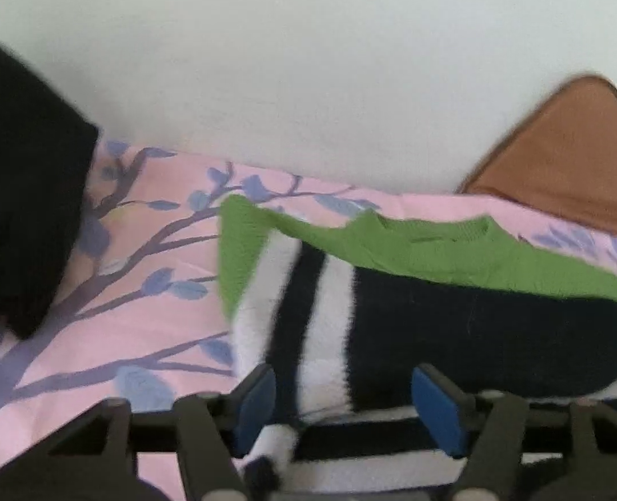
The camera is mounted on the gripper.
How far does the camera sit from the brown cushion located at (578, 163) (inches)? 16.3 in.
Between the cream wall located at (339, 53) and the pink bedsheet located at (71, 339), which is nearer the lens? The pink bedsheet.
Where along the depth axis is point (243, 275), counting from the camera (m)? 0.233 m.
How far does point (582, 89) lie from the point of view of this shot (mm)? 364 mm.
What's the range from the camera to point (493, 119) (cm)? 39.6 cm.
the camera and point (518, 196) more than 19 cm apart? Yes.
